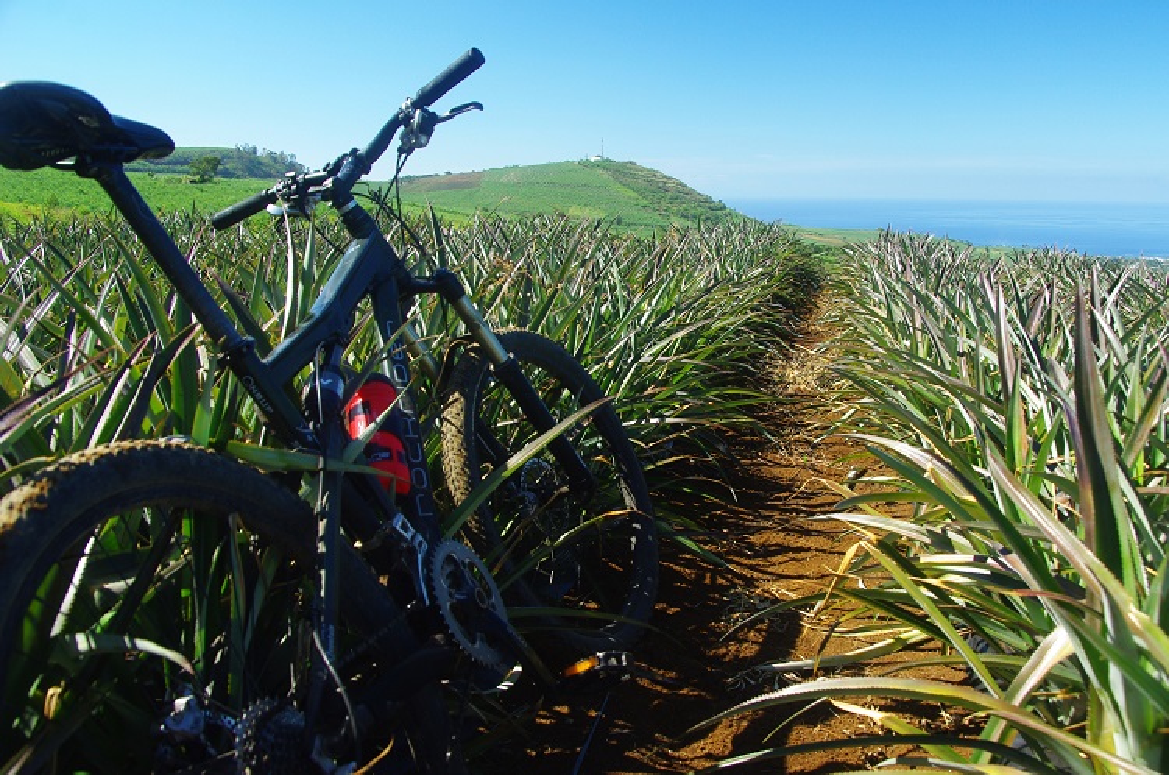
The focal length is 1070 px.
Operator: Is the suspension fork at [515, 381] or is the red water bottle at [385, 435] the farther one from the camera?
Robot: The suspension fork
